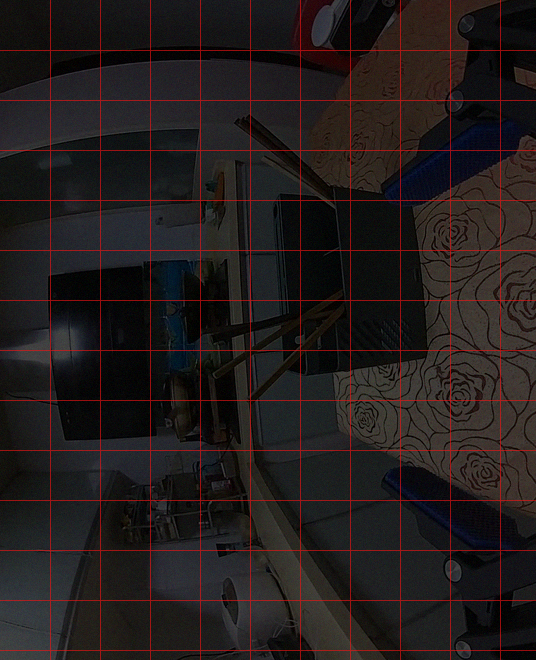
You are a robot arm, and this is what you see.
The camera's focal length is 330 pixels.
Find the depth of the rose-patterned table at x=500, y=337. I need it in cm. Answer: 25.3 centimeters
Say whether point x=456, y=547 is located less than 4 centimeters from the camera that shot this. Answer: No
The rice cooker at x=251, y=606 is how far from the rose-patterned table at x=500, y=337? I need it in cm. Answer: 101.2 centimeters
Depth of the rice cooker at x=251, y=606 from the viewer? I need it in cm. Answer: 73.3 centimeters
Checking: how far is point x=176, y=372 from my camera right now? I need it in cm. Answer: 143.7 centimeters
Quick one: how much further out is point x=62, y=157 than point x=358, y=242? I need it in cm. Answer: 55.0 centimeters
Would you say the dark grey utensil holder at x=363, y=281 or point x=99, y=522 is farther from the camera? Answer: Point x=99, y=522
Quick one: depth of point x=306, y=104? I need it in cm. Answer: 93.9 centimeters
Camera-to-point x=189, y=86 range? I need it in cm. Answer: 84.0 centimeters
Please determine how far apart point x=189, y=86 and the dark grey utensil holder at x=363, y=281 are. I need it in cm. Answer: 98.2 centimeters
